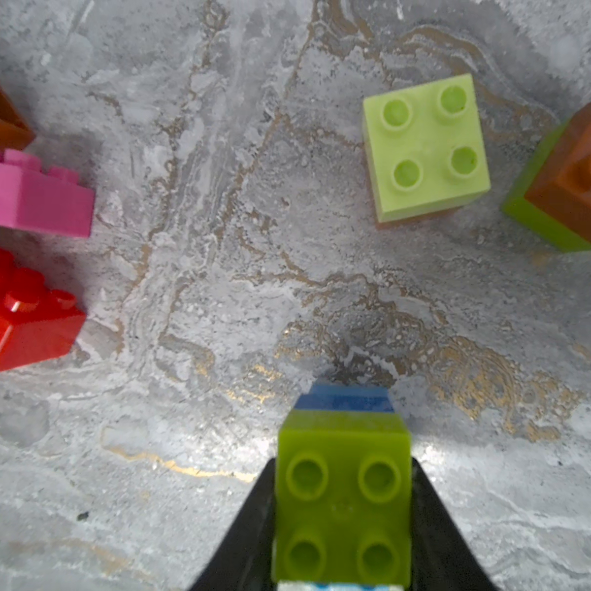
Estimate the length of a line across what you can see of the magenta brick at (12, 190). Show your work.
Real size ≈ 2.5 cm
Edges: (6, 226), (19, 150)
Size in the image = √((19 − 6)² + (226 − 150)²) = 77 px
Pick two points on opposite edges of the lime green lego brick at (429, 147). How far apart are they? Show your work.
Real size ≈ 3.3 cm
Edges: (367, 158), (482, 138)
Size in the image = √((482 − 367)² + (158 − 138)²) = 117 px
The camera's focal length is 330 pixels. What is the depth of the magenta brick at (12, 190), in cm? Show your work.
Depth = focal length × real size / size in the image = 330 × 2.5 / 77 = 10.7 cm
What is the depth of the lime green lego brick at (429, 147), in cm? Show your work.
Depth = focal length × real size / size in the image = 330 × 3.3 / 117 = 9.3 cm
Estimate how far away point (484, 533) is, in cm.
13.5
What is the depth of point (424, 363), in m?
0.135
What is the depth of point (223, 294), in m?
0.138
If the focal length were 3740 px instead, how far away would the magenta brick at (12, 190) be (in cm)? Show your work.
Depth = focal length × real size / size in the image = 3740 × 2.5 / 77 = 121.4 cm
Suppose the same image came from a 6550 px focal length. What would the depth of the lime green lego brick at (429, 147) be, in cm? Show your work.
Depth = focal length × real size / size in the image = 6550 × 3.3 / 117 = 184.7 cm
